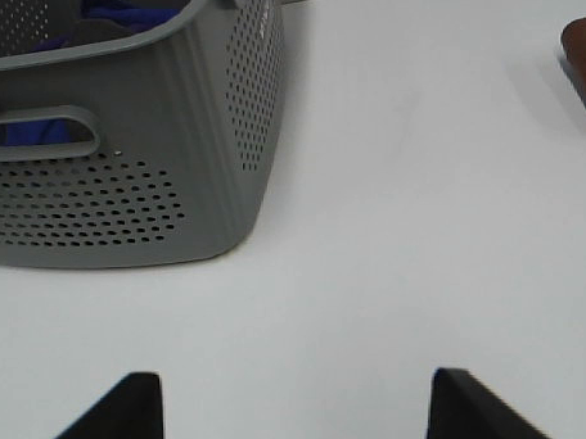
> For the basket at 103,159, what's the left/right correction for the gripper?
left by 11.0 cm
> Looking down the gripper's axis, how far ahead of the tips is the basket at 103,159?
27.7 cm
